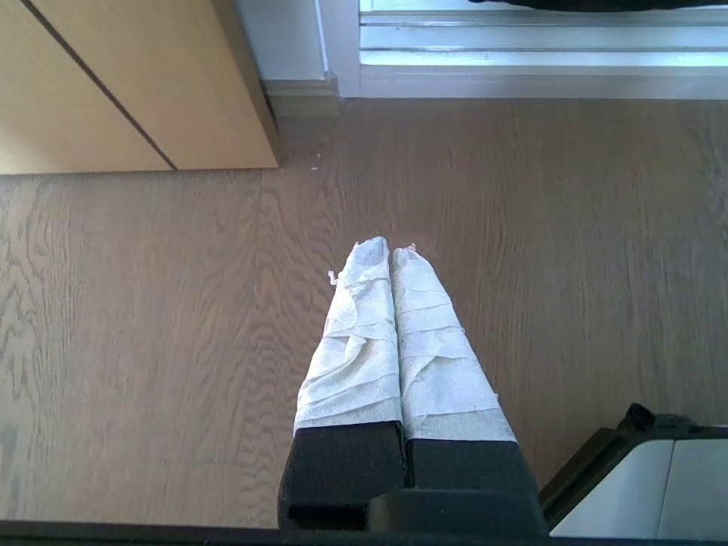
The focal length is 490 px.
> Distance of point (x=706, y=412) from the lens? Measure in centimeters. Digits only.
67.0
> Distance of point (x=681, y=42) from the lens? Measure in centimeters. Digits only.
71.2
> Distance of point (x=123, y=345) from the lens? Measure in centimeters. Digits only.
68.1
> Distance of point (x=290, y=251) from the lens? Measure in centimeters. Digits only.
71.5
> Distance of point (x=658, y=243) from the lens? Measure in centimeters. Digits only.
72.4
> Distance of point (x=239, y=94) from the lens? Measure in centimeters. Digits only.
53.8
